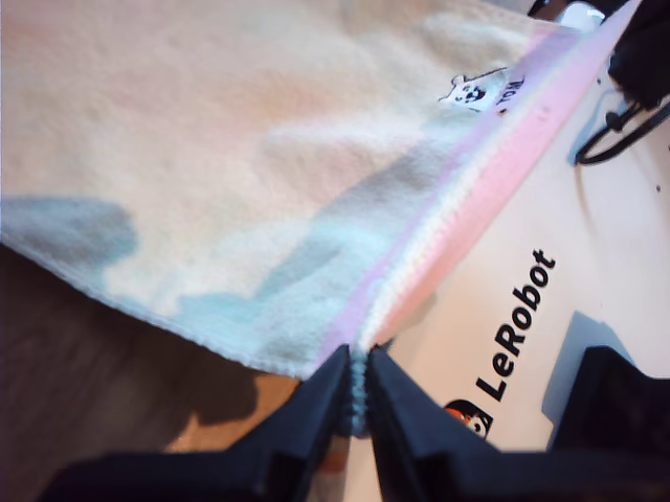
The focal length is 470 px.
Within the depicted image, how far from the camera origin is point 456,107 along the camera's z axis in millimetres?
266

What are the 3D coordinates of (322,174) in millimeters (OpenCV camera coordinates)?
(-10, -44, 252)

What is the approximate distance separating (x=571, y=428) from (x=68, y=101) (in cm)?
33.7

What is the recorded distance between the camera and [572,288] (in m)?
0.338

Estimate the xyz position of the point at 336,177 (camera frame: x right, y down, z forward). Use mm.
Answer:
(-3, -42, 251)

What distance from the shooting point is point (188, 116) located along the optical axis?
0.252 meters

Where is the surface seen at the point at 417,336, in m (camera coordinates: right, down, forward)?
(0.045, 0.048, 0.284)

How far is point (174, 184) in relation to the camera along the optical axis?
23.6 centimetres

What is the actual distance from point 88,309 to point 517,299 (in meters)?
0.254

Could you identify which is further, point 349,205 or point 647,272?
point 647,272

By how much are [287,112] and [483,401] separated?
0.208m

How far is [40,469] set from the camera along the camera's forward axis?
0.661ft

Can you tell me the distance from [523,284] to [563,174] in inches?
3.85

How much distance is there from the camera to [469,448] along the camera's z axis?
0.078 meters

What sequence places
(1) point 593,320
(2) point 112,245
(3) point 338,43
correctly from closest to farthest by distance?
(2) point 112,245 < (3) point 338,43 < (1) point 593,320

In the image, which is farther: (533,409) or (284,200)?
(533,409)

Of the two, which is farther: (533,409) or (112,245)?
(533,409)

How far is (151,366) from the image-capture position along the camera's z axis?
0.742ft

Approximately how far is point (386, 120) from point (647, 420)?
0.250 m

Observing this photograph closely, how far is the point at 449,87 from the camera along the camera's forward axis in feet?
0.902

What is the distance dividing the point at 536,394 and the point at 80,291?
271mm

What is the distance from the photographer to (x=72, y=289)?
21.6 centimetres

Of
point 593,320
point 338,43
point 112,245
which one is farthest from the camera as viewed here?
point 593,320
